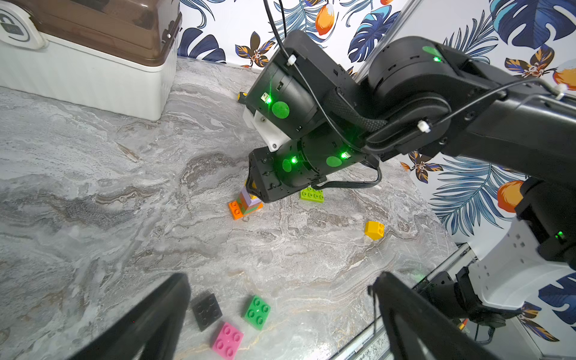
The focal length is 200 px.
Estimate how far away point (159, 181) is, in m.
0.363
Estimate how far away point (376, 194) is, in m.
0.597
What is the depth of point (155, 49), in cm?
31.7
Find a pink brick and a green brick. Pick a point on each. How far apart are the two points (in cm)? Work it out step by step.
Pink brick: pixel (229, 340), depth ≈ 27.8 cm
Green brick: pixel (259, 310), depth ≈ 30.8 cm
Gap in the image plane ≈ 4.3 cm
Depth gap = 30.8 - 27.8 = 3.0 cm
Straight-line distance = √(gap in the image plane² + depth gap²) = √(4.3² + 3.0²) = 5.2 cm
